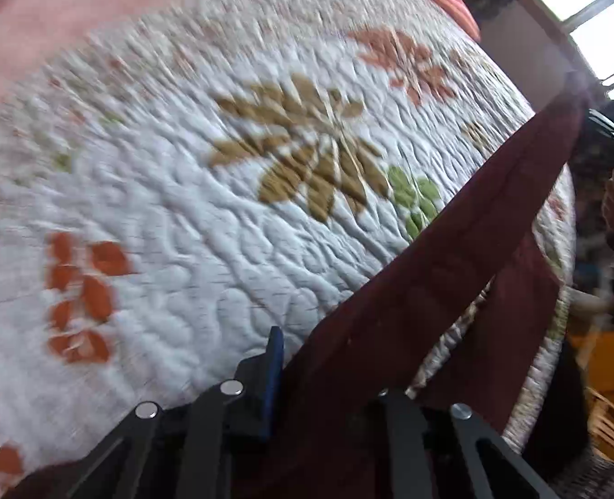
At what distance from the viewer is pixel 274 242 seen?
16.4 cm

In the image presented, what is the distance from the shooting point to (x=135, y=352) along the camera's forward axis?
119 mm

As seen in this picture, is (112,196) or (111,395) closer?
(111,395)

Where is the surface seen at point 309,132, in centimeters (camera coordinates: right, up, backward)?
(0.2, 8.7, -19.6)

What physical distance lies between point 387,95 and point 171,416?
299 mm

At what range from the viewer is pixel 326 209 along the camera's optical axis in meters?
0.183

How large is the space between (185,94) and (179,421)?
0.202 meters

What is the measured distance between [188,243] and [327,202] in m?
0.093

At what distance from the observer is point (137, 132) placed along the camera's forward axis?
0.149 metres

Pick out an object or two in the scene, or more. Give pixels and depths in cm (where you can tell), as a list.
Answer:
- bed (164, 242): 14.0 cm
- dark maroon pants (460, 288)

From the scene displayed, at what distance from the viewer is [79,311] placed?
112 mm

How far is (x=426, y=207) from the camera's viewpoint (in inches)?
8.66

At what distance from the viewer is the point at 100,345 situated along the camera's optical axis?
112 millimetres

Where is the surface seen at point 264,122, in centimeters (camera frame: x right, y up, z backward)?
(-3.0, 9.1, -18.4)

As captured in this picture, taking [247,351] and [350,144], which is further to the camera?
[350,144]

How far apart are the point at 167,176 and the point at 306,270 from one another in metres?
0.102

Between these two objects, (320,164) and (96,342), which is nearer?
(96,342)

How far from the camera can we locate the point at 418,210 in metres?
0.215
